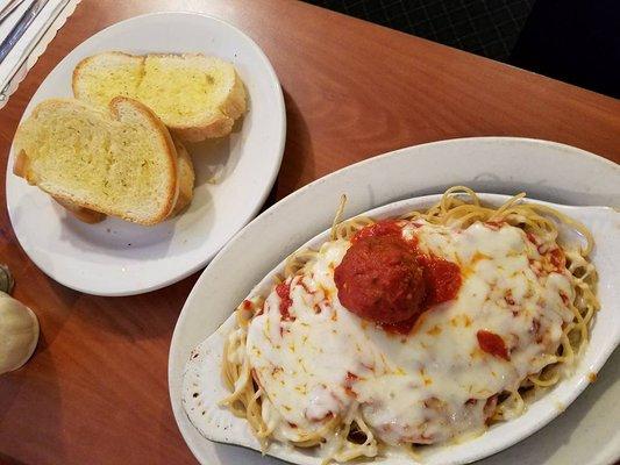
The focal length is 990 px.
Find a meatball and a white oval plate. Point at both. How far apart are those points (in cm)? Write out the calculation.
Meatball: at (380, 279), depth: about 50.8 cm
White oval plate: at (218, 162), depth: about 66.1 cm
Difference across the image: about 12.1 cm
Depth difference = 66.1 - 50.8 = 15.3 cm
Total distance = sqrt(difference across the image^2 + depth difference^2) = sqrt(12.1^2 + 15.3^2) = 19.5 cm
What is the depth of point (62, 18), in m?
0.739
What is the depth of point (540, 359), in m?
0.535
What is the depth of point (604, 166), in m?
0.560
